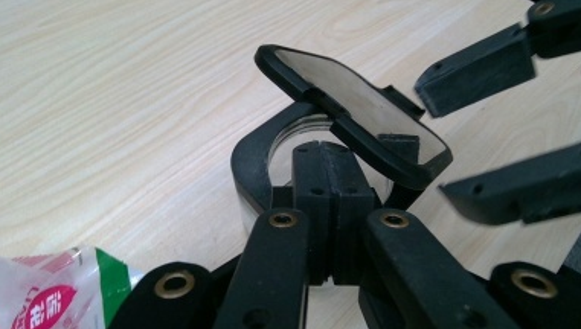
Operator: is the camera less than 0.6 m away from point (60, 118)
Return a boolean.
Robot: true
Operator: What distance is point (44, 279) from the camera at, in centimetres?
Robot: I'd estimate 14.3 cm.
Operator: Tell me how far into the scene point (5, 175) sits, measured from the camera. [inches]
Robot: Close to 8.9 in.
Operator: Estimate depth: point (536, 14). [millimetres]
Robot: Depth: 112 mm.
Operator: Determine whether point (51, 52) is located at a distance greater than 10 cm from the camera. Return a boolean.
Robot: true
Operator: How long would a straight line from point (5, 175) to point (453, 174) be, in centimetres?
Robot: ~31.6 cm
